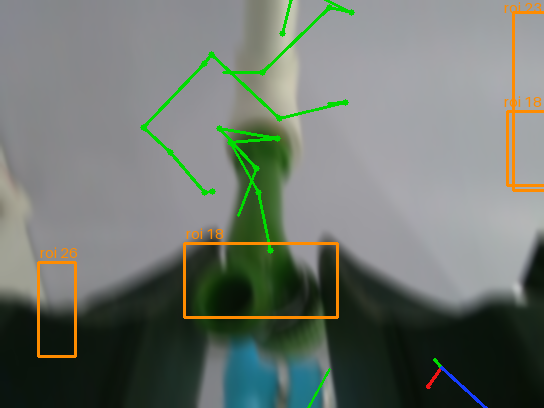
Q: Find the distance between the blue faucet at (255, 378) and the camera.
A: 22.5 centimeters.
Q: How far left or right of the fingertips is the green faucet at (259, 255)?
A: Estimate: 0.2 centimeters to the left.
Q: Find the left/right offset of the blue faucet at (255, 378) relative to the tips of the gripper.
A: 0.9 centimeters to the left, more or less.
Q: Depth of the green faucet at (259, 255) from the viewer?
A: Around 11.8 centimeters.
